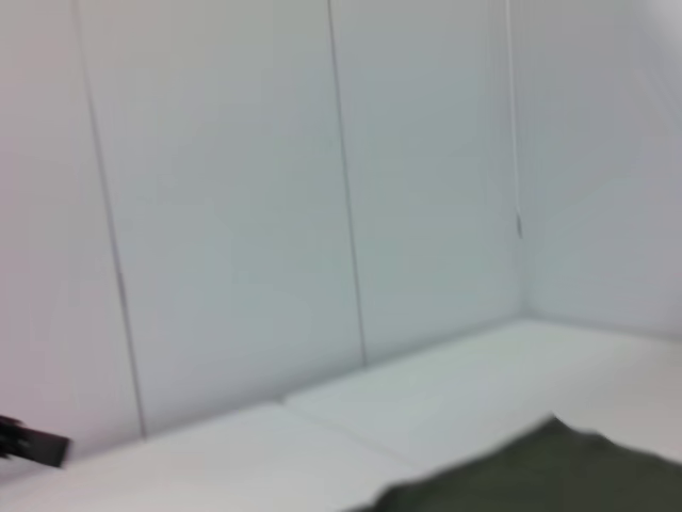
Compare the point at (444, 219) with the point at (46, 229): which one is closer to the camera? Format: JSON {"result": "point at (46, 229)"}
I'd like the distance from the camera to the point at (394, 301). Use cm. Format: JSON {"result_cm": 119.7}
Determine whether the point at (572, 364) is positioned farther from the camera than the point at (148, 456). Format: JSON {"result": true}
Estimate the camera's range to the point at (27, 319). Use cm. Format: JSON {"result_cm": 87.2}
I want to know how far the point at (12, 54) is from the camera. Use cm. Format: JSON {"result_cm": 82.4}
